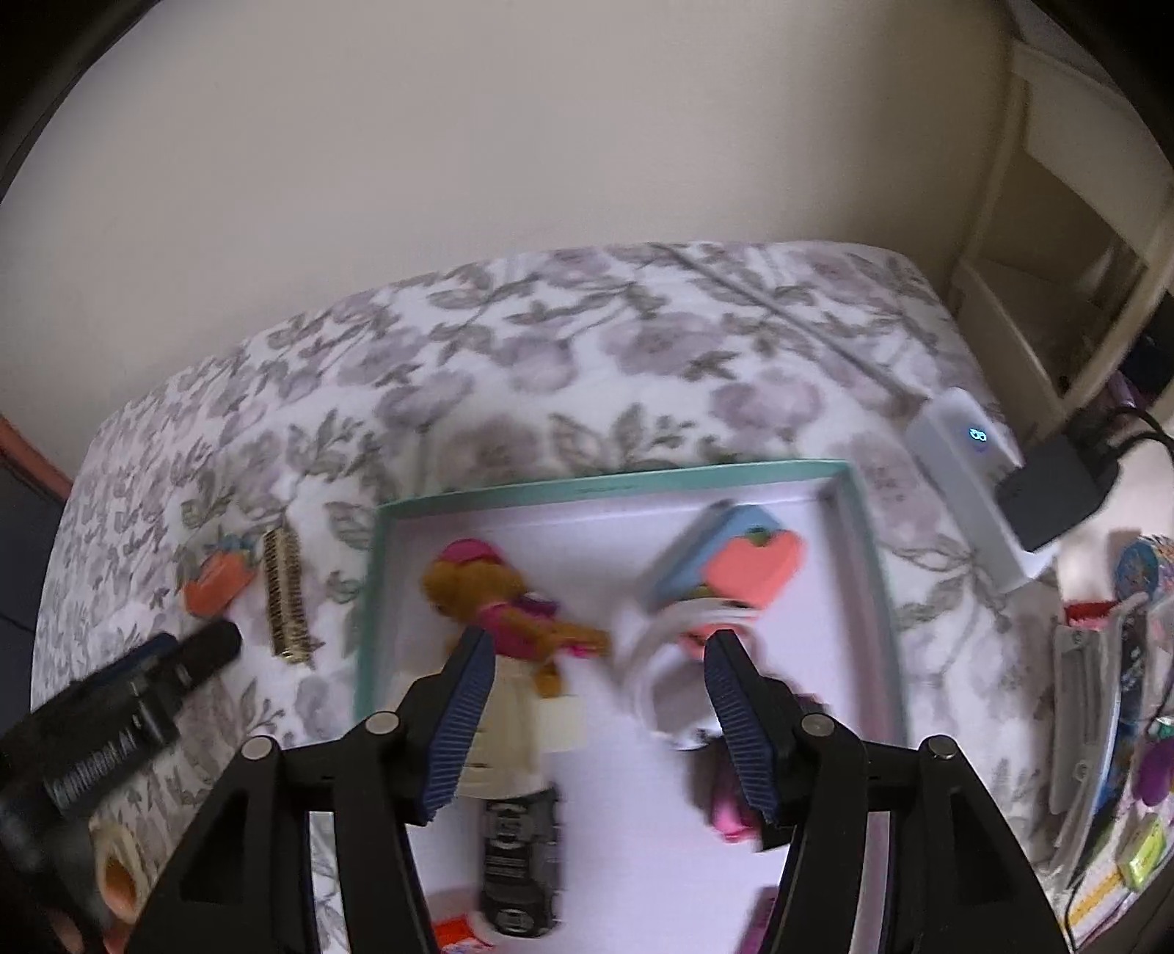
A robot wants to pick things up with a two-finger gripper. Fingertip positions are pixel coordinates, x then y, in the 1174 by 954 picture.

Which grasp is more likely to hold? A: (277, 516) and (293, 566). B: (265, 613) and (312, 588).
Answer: B

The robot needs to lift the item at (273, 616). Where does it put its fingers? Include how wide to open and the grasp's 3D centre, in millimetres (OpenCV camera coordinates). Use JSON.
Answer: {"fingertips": [[267, 626], [309, 556]], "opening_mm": 53, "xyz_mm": [-185, 44, 223]}

